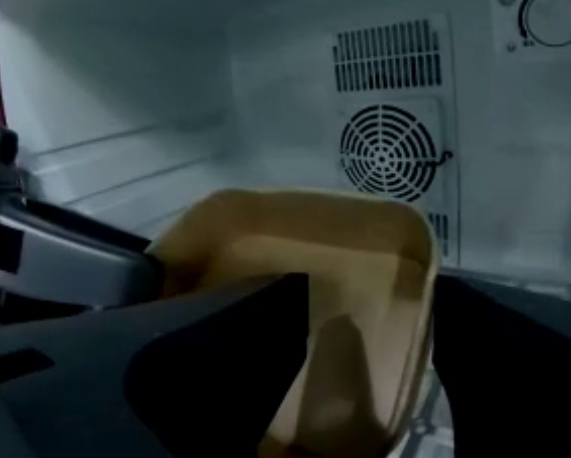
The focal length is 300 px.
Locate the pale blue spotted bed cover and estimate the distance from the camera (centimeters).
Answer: not in this picture
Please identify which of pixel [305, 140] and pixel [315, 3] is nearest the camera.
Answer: pixel [315, 3]
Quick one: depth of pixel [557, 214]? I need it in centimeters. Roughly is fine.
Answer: 16 centimeters
